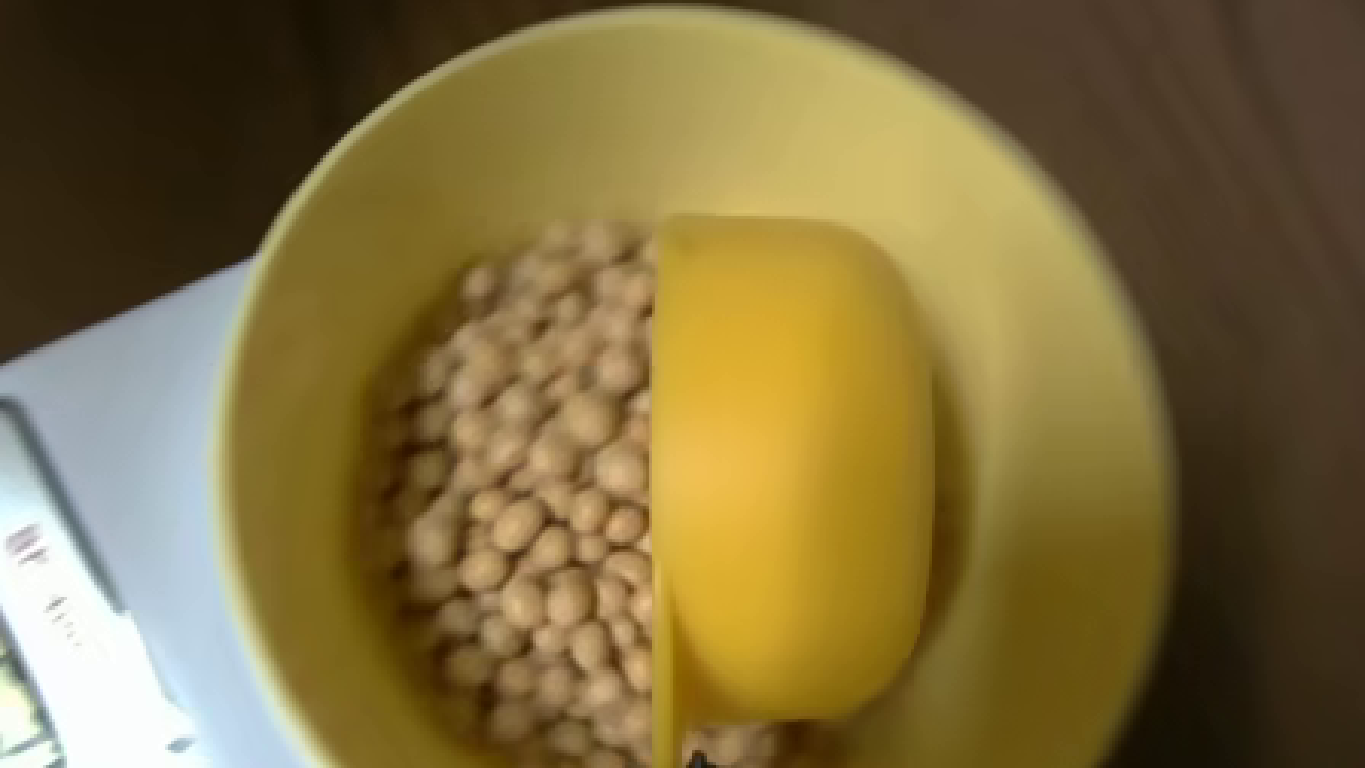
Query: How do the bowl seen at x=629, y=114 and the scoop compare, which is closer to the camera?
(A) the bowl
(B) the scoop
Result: (B)
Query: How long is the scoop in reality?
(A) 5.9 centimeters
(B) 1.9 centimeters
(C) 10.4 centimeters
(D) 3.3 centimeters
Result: (A)
